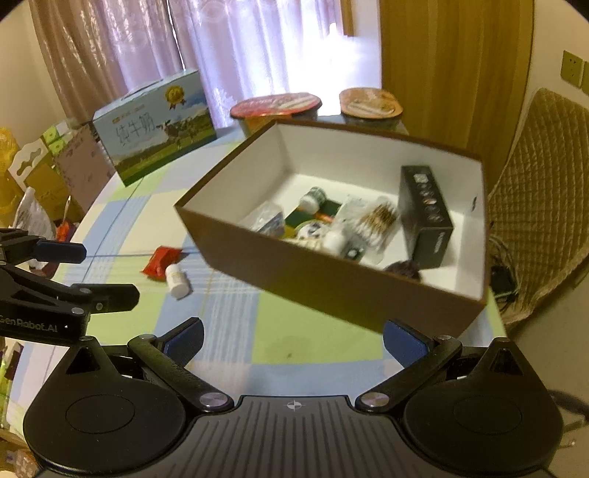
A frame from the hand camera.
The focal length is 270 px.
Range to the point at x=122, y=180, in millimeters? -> 575mm.
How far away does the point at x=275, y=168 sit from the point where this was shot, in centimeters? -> 47.7cm.
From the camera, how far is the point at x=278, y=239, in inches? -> 9.7in.
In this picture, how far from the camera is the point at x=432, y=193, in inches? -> 12.3in.
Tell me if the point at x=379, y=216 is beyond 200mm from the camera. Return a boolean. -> True
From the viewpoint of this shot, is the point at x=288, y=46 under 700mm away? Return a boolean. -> False
